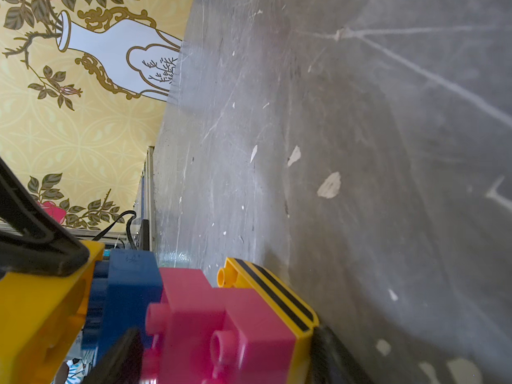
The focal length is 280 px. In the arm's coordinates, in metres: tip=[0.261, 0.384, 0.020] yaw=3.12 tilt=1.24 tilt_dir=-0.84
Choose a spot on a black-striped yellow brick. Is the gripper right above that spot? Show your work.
Black-striped yellow brick: pixel (273, 295)
Going straight down, the gripper lands at: (226, 342)
Gap right in the picture ≈ -0.006 m, ignoring height (the point only appears right of the landing spot because of the viewpoint)
Gap up in the picture ≈ 0.013 m
Picture right, in the arm's axes = (cos(yaw), sin(yaw)) = (cos(3.12), sin(3.12)) = (-1.000, 0.022)
Picture up, in the arm's axes = (-sin(yaw), cos(yaw)) = (-0.022, -1.000)
Move = gap right × picture right + gap up × picture up = -0.006 × (-1.000, 0.022) + 0.013 × (-0.022, -1.000) = (0.006, -0.013) m
Target = tip + move = (0.261, 0.384) + (0.006, -0.013) = (0.267, 0.371) m
Distance to move = √(0.006² + (-0.013)²) = 0.014 m
Lined up (within 0.02 m)? 0.014 < 0.02, so yes
